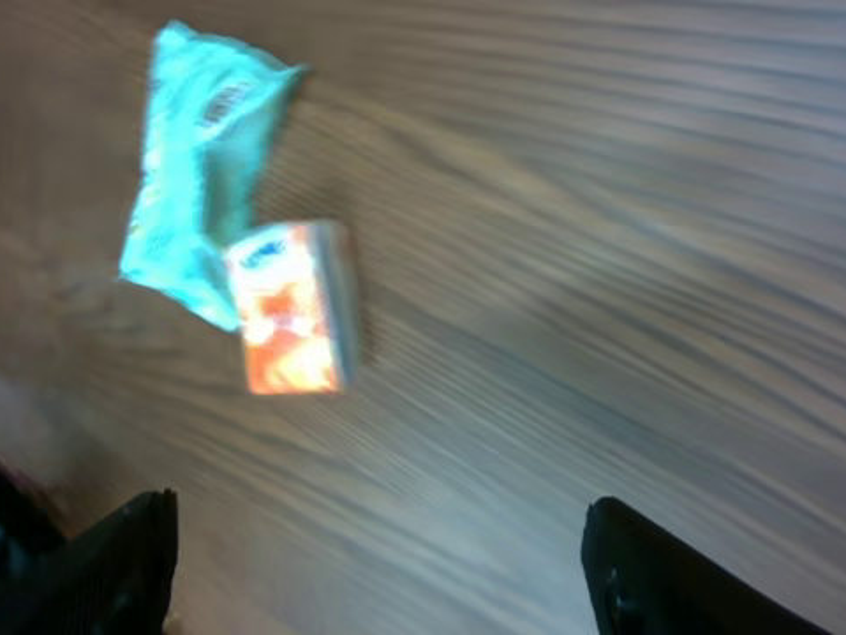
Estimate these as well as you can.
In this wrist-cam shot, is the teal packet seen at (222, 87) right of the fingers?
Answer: Nope
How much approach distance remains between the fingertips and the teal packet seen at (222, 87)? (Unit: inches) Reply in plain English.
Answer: The gripper's remaining advance to be level with the teal packet seen at (222, 87) is 7.9 in.
